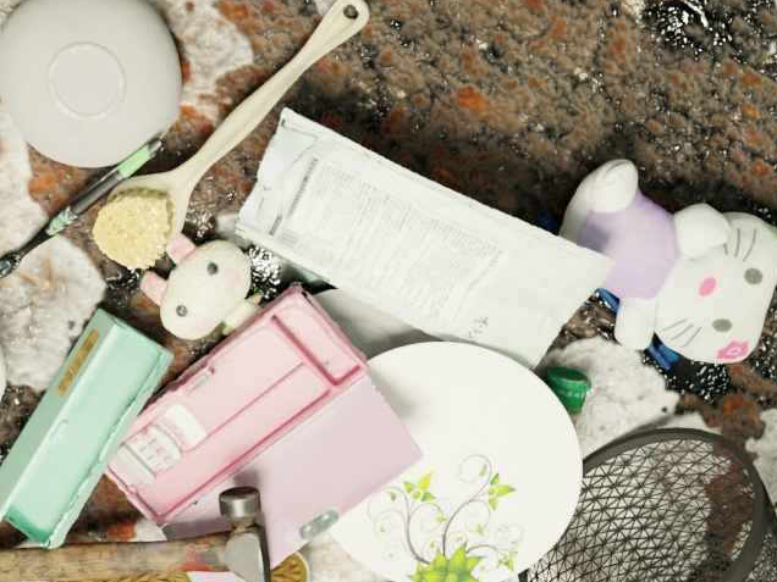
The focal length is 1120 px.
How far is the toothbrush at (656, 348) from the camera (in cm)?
95.8
